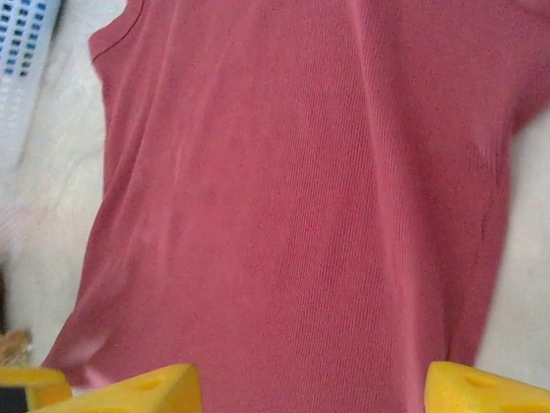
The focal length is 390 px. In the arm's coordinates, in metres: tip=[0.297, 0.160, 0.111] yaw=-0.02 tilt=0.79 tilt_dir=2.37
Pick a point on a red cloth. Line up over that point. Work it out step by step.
Red cloth: at (297, 234)
Spot straight below the gripper: (436, 326)
Error right in the picture: about -0.075 m
Error up in the picture: about 0.043 m
Picture right, in the arm's axes = (cos(yaw), sin(yaw)) = (cos(-0.02), sin(-0.02)) = (1.000, -0.020)
Picture up, in the arm's axes = (-sin(yaw), cos(yaw)) = (0.020, 1.000)
Move = error right * picture right + error up * picture up = -0.075 * (1.000, -0.020) + 0.043 * (0.020, 1.000) = (-0.074, 0.044) m
New position = tip + move = (0.297, 0.160) + (-0.074, 0.044) = (0.223, 0.204) m
Distance to move = sqrt((-0.074)^2 + 0.044^2) = 0.086 m
Already lined up (within 0.02 m)? 0.086 >= 0.02, so no
